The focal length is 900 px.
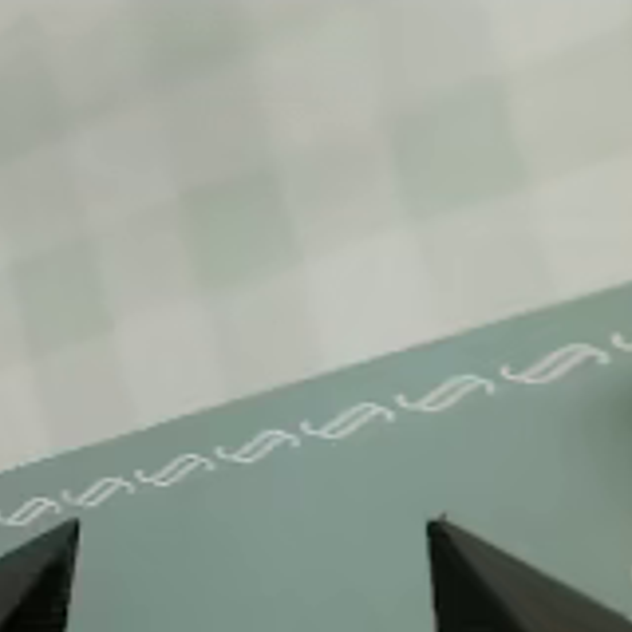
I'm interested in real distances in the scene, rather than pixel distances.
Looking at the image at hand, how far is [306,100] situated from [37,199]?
121mm

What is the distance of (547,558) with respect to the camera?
0.306 m

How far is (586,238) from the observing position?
12.06 inches

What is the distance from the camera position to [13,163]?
0.375 meters

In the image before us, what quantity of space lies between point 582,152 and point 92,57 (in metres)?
0.191

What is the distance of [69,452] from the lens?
0.369 metres

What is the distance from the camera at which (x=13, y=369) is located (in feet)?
1.237

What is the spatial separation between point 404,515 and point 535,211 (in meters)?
0.114

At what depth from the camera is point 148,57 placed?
1.167ft

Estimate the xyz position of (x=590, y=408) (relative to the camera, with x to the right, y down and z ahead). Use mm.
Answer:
(90, 31, 304)

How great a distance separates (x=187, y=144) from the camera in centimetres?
35.2

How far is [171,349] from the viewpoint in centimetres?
35.5

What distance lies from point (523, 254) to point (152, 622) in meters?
0.201

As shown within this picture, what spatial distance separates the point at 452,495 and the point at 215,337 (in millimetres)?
107

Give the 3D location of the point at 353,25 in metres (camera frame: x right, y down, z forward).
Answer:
(0.013, -0.103, 0.331)

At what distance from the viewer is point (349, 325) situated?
332 millimetres

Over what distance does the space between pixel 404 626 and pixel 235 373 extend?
11.2 cm

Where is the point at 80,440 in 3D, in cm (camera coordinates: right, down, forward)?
(-9.7, 5.2, 36.7)
